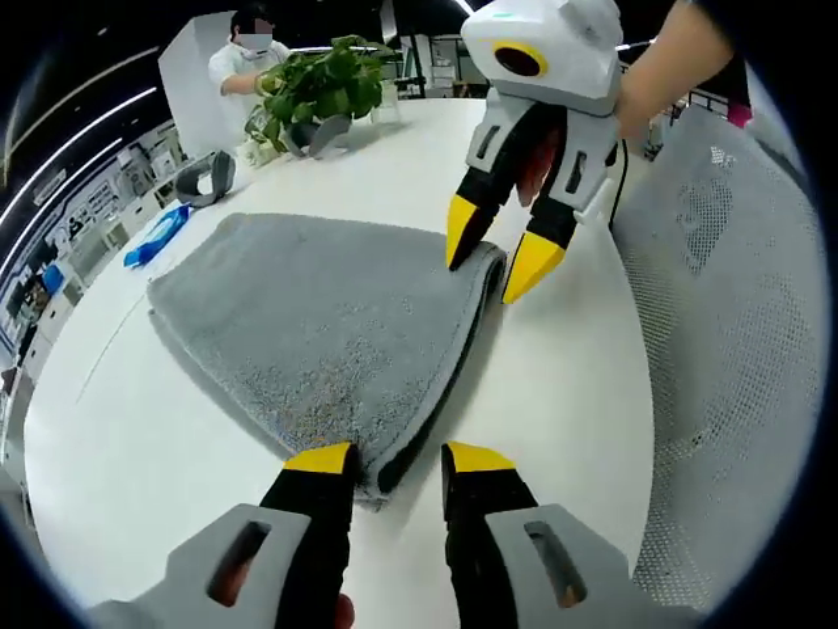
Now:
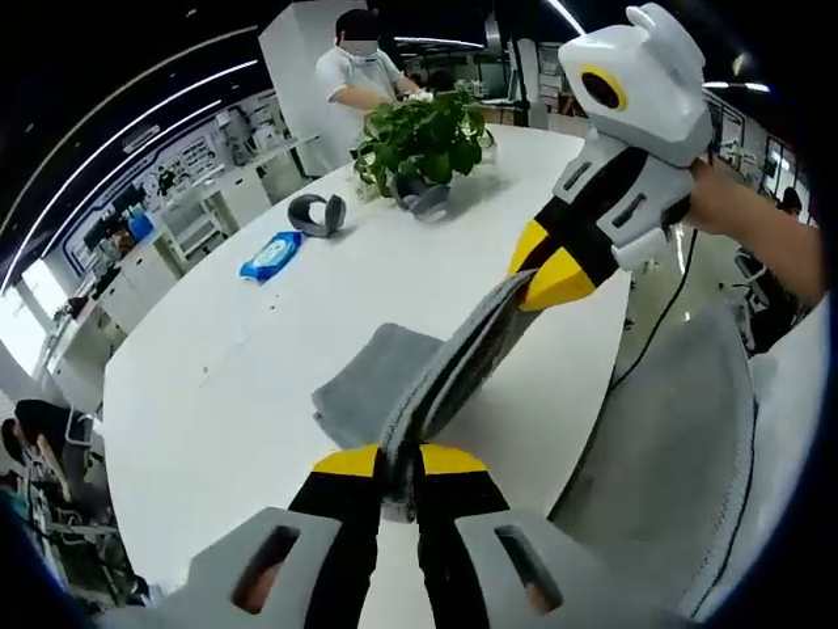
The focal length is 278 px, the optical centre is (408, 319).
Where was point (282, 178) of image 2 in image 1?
hidden
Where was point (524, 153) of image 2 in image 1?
[424, 111]
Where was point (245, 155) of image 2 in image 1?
[144, 185]
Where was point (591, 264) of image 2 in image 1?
moved
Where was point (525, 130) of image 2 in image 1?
[422, 101]
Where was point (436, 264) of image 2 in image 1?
[342, 180]
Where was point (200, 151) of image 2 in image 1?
[105, 196]
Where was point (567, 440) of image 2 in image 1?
[607, 305]
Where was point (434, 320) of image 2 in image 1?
[348, 218]
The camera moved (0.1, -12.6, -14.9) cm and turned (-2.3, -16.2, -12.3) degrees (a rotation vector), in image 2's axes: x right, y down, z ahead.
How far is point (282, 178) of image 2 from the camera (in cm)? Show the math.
Same point in image 1: hidden, so can't triangulate
Depth ≈ 340.4 cm
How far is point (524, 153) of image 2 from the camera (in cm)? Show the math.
Same point in image 1: (424, 111)
Lens distortion: too large to triangulate
Depth ≈ 90.8 cm
